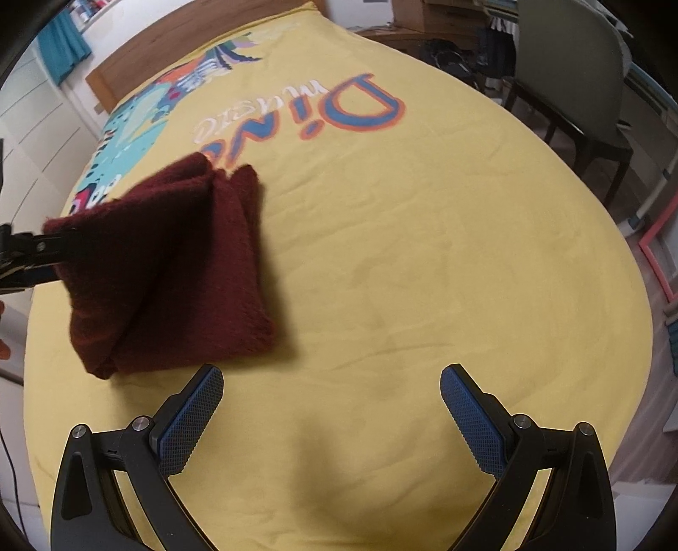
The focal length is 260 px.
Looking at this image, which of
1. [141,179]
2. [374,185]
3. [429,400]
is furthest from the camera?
[141,179]

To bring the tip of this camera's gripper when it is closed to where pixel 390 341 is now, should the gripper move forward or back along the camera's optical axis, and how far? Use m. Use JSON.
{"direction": "forward", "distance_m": 0.057}

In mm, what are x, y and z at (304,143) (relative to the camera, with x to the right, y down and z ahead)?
(-38, -183, 291)

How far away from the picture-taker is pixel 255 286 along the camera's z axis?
20.6 cm

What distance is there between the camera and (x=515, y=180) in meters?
0.22

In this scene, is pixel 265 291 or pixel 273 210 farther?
pixel 273 210

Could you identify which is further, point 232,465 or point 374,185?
point 374,185

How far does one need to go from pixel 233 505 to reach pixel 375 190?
317 mm

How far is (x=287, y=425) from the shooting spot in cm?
17.5

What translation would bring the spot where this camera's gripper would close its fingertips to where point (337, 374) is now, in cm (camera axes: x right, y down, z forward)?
(0.1, 2.5, 5.5)

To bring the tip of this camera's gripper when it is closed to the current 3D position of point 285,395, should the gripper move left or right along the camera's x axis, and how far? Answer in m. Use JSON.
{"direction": "left", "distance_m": 0.038}

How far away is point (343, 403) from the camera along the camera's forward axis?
17.5 cm

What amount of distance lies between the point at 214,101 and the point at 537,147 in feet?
2.28

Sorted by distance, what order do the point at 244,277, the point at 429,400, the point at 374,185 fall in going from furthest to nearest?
1. the point at 374,185
2. the point at 244,277
3. the point at 429,400

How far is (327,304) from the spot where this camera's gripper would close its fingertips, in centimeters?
8.1

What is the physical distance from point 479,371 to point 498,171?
220mm

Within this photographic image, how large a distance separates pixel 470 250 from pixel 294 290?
154mm

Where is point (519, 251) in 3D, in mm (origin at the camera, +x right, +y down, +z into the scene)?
(167, -34, 192)

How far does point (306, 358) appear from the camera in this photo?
19.3 centimetres

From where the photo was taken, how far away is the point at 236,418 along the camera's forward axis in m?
0.18

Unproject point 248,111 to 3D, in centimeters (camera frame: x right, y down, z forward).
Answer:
(-16.1, -33.3, 38.7)

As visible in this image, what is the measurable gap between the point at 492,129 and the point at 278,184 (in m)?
0.30

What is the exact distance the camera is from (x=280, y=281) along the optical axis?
0.22 metres

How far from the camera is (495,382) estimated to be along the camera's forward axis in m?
0.16

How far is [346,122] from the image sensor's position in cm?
30.1

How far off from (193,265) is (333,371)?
15.7cm

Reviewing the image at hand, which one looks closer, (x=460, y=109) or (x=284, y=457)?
(x=284, y=457)
